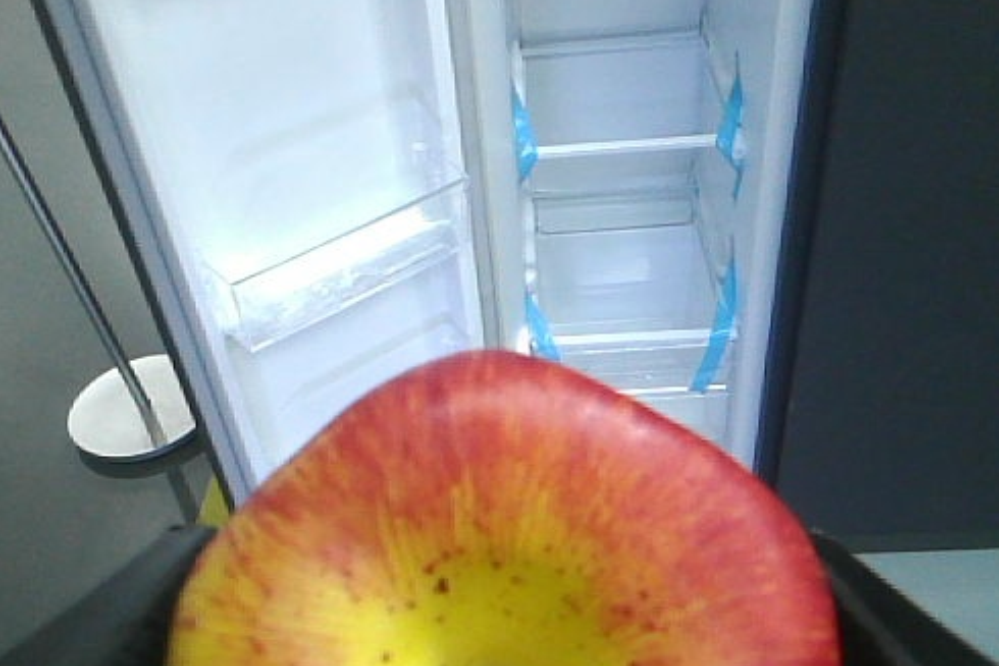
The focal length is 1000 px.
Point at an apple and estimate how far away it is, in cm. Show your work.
Location: (502, 607)
Endpoints: (176, 611), (834, 611)
Span in the image = 834 - 176 = 658 px
True span ≈ 6.2 cm
Depth = focal length * true span / span in the image = 1000 * 6.2 / 658 = 9.4 cm
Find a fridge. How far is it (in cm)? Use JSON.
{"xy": [628, 200], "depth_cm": 173.7}
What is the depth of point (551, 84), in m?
1.614
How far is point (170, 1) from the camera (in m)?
0.826
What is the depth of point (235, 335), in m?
0.978
